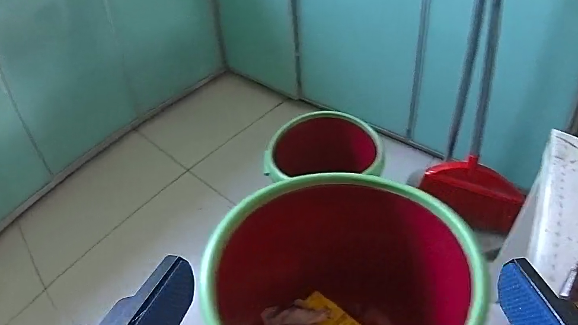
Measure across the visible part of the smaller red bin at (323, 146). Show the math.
Real size ~ 24.8 cm
Edges: (267, 147), (382, 141)
Apparent size = sqrt((382 - 267)**2 + (147 - 141)**2) = 115 px
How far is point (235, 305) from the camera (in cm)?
31.9
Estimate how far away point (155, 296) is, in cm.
8.1
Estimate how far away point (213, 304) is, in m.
0.263
